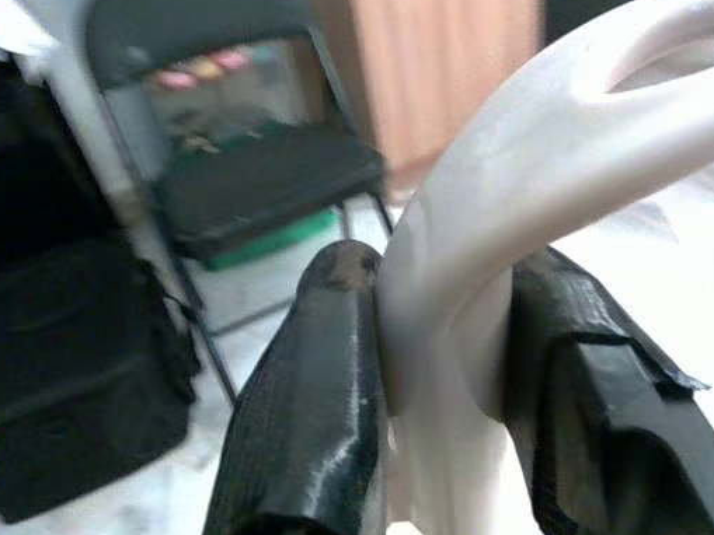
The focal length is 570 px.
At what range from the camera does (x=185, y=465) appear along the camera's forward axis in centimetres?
101.1

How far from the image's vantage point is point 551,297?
67mm

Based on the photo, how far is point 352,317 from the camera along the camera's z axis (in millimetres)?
66

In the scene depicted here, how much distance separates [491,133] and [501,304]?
0.02 m

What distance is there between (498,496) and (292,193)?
0.83 meters

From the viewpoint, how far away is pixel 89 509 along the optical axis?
97.8 centimetres

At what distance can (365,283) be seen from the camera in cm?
7.5

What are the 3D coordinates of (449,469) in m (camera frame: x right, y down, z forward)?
(0.015, 0.032, 0.090)

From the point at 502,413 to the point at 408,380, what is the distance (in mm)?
17

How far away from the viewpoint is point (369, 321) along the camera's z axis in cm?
6.8

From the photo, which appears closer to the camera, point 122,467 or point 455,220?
point 455,220

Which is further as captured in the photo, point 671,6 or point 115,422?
point 115,422

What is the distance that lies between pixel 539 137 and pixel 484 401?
3.8 centimetres

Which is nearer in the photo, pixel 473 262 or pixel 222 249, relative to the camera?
pixel 473 262

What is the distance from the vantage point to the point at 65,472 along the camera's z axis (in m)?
0.96

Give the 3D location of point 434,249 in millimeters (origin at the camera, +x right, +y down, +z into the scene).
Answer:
(9, -2, 66)

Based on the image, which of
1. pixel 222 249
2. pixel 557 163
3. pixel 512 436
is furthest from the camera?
pixel 222 249

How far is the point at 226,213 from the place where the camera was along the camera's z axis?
89.4cm

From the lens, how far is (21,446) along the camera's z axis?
2.967 ft

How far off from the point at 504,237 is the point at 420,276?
11 millimetres

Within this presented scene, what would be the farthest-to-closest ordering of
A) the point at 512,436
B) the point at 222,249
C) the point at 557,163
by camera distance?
the point at 222,249, the point at 512,436, the point at 557,163

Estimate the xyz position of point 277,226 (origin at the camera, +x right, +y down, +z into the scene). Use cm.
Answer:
(-12.4, -6.5, 88.6)
